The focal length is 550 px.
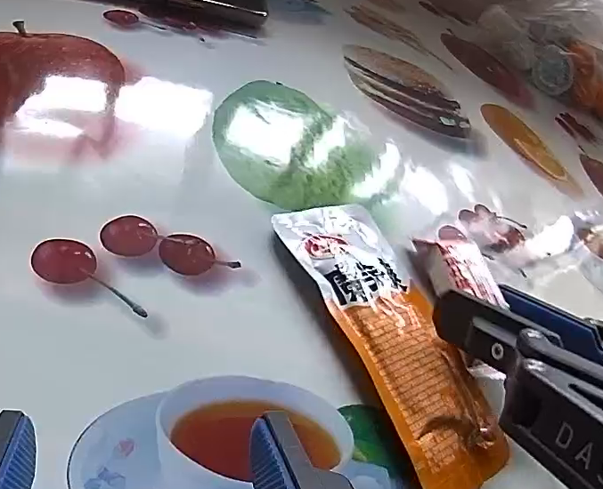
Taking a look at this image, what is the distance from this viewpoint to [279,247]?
0.203m

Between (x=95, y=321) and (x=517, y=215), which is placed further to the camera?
(x=517, y=215)

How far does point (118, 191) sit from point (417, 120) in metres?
0.196

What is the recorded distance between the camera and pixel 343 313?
0.188 m

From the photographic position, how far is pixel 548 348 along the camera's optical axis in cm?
14.1

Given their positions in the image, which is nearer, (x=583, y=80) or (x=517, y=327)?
(x=517, y=327)

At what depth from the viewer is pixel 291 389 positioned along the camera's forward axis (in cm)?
16.7

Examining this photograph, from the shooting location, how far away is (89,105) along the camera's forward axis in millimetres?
212

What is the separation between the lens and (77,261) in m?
0.162

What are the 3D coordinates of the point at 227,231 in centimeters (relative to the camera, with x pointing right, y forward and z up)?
(-2.7, 19.8, 0.5)

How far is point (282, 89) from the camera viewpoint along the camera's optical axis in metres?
0.278

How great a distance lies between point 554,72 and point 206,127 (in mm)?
411

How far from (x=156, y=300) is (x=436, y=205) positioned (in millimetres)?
156

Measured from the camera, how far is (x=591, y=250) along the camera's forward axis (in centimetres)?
32.4

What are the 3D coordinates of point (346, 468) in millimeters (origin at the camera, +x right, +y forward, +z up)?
(16, 157, -67)

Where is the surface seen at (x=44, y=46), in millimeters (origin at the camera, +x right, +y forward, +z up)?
(-116, 227, 97)

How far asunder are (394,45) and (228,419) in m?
0.321

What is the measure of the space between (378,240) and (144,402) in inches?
4.72

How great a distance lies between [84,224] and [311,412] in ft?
0.317

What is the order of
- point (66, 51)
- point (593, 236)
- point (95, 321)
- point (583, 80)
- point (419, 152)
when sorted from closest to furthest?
point (95, 321) < point (66, 51) < point (419, 152) < point (593, 236) < point (583, 80)

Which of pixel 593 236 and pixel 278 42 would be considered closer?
pixel 278 42

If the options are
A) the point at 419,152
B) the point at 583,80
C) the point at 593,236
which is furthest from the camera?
the point at 583,80

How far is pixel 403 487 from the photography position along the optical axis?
0.162 metres
